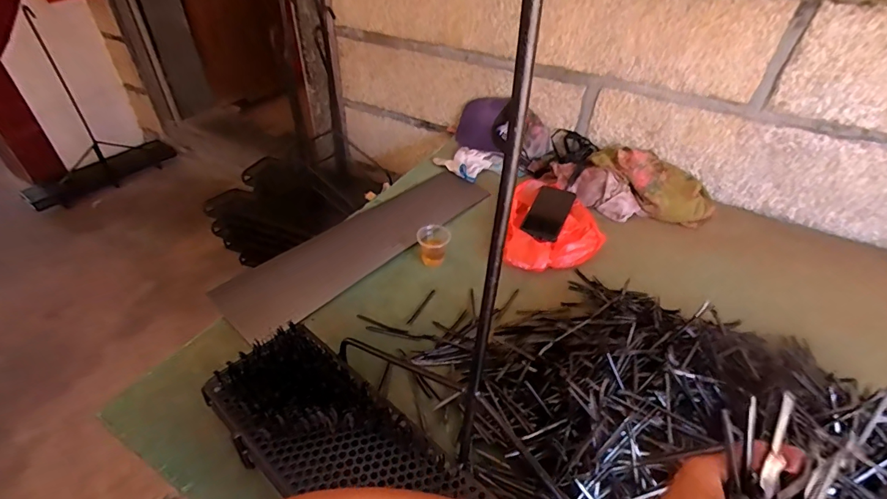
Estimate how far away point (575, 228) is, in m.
0.86
